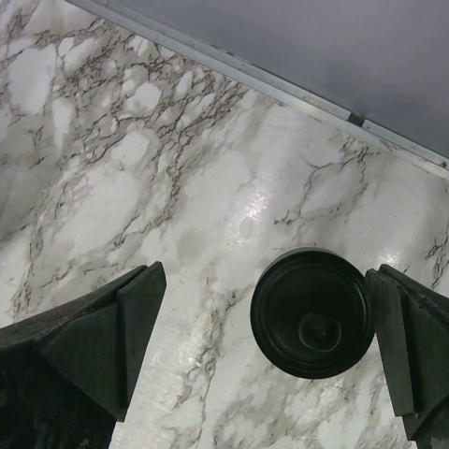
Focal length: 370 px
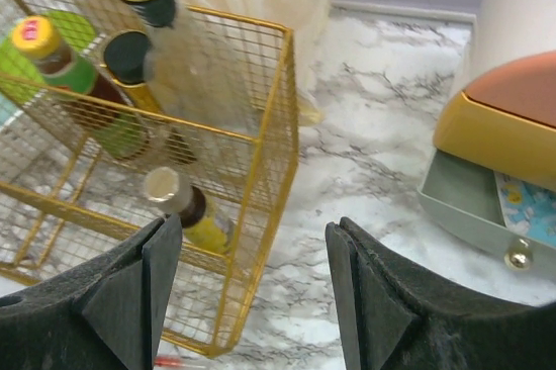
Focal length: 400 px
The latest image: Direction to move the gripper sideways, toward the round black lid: left.
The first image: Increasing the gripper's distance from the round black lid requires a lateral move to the left.
